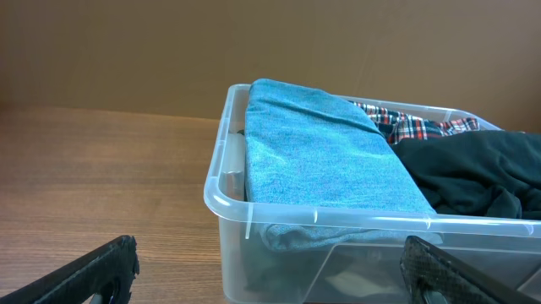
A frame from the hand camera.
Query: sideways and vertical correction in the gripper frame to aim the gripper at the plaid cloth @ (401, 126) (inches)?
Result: Right 7.1 inches, then down 2.5 inches
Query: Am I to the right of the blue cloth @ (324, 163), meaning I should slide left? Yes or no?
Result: No
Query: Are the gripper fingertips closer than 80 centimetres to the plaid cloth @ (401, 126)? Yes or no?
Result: Yes
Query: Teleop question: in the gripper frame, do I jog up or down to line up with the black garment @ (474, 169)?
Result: Down
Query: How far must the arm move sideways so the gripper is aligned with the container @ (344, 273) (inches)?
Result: Right 2.3 inches
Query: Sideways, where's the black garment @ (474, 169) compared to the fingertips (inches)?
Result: Right 7.9 inches
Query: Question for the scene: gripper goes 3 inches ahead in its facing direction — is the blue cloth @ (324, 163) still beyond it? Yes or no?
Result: Yes
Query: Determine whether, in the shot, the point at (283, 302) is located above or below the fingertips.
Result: Below
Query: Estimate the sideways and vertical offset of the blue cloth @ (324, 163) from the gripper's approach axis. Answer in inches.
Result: Right 2.2 inches, then down 2.4 inches
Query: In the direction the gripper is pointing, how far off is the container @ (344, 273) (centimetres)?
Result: About 8.3 centimetres
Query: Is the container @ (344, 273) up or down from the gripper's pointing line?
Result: Down
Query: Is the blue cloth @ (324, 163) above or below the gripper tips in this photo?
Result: Above
